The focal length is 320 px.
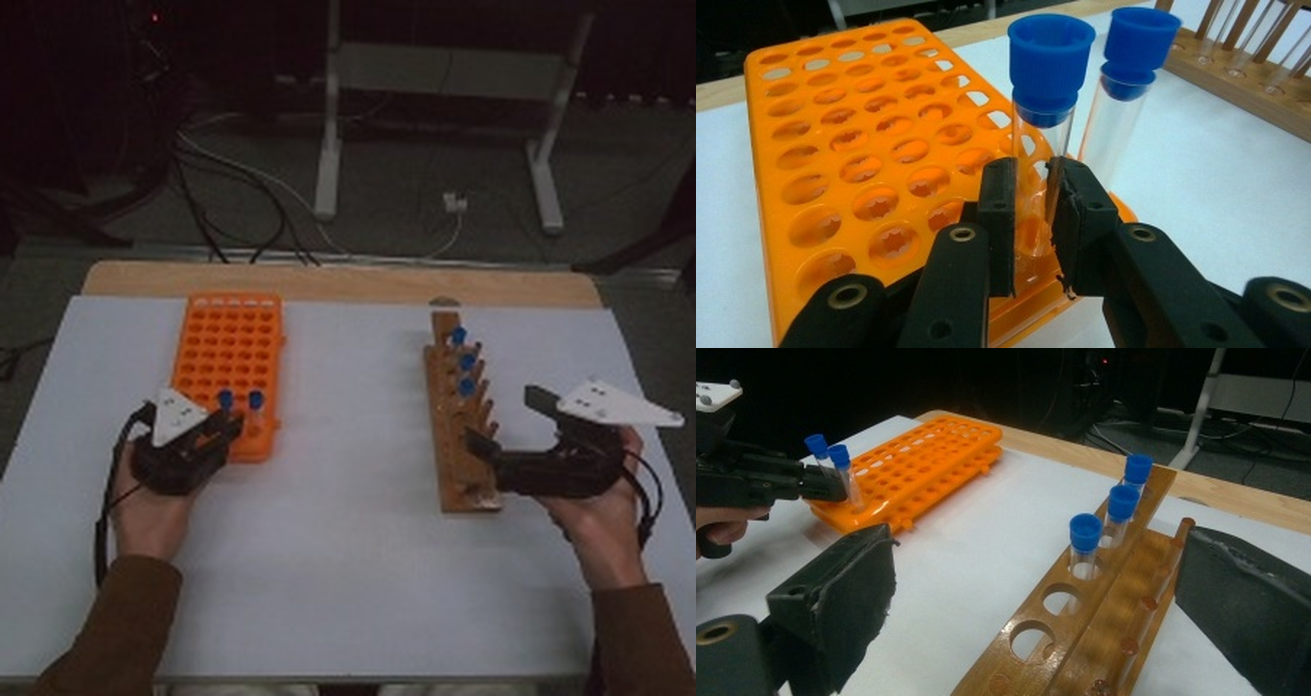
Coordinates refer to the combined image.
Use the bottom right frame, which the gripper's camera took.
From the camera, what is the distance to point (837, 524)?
33.4 cm

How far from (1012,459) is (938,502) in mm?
132

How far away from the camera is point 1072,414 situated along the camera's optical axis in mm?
1688

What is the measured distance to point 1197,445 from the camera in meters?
1.64

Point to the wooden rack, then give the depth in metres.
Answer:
[1073,638], 0.159 metres

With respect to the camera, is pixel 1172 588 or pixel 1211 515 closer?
pixel 1172 588

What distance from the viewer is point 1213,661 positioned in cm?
22.6

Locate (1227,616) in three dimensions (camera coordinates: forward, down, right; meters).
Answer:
(0.075, 0.022, 0.053)

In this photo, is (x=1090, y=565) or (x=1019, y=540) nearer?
(x=1090, y=565)

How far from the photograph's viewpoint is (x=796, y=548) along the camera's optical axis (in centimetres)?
35.6

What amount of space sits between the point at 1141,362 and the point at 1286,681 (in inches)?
73.34

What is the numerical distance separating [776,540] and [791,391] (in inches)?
33.42

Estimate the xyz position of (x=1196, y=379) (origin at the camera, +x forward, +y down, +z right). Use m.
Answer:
(1.791, -0.809, 1.095)

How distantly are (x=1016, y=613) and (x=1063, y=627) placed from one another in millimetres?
26

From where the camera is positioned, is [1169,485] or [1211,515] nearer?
[1169,485]

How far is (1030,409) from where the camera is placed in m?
1.62

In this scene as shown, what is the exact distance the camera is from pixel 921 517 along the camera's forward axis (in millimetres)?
380

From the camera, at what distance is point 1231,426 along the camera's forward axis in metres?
1.75
